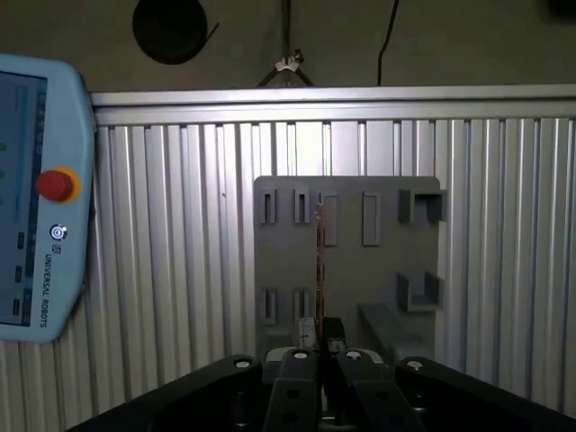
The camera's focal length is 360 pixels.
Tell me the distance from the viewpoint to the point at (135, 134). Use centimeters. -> About 38.9 cm.
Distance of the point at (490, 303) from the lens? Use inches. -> About 16.2 in.
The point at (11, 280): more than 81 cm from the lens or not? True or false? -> False.
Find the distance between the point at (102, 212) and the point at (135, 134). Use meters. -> About 0.095 m.
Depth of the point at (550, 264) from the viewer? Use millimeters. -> About 408 mm.
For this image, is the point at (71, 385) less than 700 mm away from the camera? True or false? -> True.
